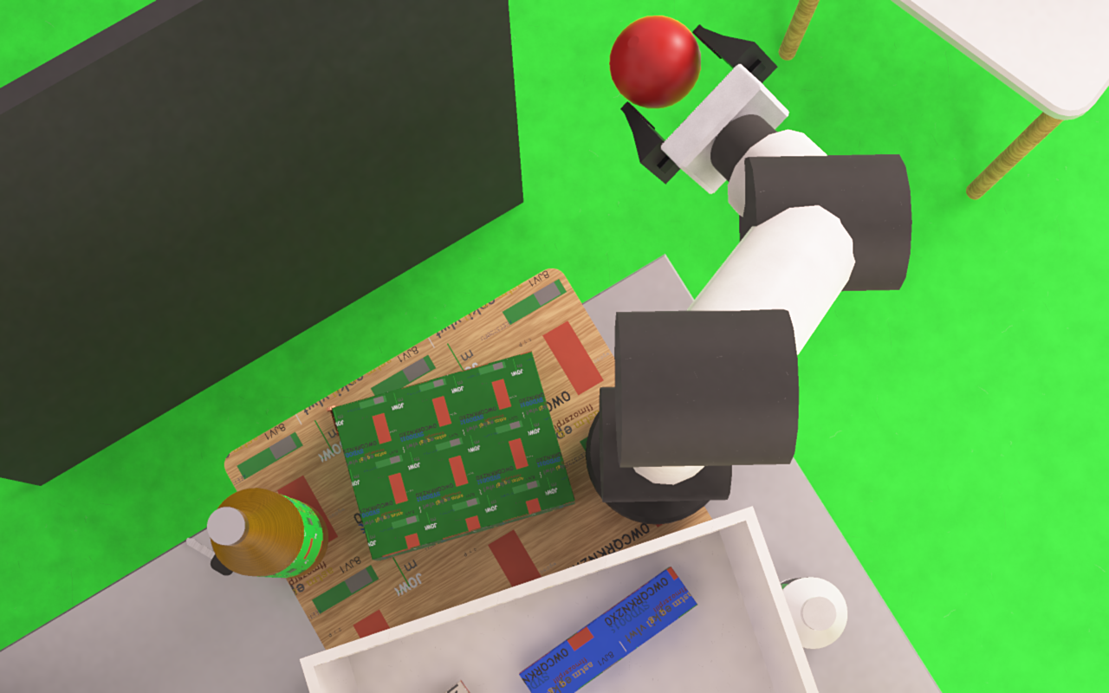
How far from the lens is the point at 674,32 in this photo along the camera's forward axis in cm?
130.3

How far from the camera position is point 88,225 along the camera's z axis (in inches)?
61.98

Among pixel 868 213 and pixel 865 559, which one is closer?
pixel 868 213

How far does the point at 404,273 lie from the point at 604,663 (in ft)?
3.748

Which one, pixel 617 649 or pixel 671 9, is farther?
pixel 671 9

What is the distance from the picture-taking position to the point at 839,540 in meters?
1.523

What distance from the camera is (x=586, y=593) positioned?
1.512 meters

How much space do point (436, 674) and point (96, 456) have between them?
1.131 meters

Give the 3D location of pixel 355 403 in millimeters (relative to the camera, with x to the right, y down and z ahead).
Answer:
(-190, 54, 1483)

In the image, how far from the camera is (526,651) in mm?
1503

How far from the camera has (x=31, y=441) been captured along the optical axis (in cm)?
217.5

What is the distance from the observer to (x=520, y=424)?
148.0 centimetres

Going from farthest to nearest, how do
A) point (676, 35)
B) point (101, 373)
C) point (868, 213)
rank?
point (101, 373) → point (676, 35) → point (868, 213)

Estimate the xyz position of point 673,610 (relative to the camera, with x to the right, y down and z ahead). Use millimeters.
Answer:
(113, 251, 1474)

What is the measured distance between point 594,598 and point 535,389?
0.701ft

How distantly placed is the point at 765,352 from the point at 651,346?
0.241 feet

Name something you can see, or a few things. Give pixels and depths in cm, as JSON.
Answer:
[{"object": "box", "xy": [453, 456], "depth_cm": 147.5}]

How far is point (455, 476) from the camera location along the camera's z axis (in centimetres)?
147.2
